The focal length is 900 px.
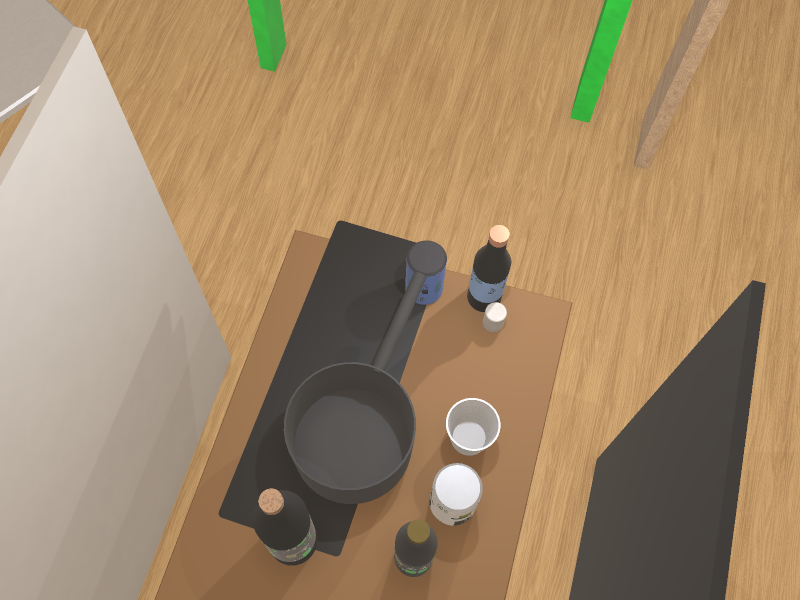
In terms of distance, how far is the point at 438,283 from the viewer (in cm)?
149.5

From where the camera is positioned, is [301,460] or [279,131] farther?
[279,131]

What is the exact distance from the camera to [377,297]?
1.566m

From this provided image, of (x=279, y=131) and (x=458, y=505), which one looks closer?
(x=458, y=505)

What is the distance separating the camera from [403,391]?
137.7 cm

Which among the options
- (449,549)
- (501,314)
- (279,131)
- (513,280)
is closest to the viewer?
(449,549)

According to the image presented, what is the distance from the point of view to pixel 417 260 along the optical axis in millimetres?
1460

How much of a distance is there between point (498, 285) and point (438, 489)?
35.1 centimetres

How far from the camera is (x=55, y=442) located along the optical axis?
151.5 centimetres

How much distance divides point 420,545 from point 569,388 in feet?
4.323

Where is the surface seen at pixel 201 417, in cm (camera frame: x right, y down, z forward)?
(-51.6, 30.5, 232.8)

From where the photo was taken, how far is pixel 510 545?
139.6cm

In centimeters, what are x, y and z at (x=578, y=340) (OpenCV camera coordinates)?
(49.7, 11.3, 249.5)

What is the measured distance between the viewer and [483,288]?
147.4cm

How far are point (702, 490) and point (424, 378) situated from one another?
47.0 centimetres

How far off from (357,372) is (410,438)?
0.455 feet

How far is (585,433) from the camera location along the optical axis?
7.828 feet
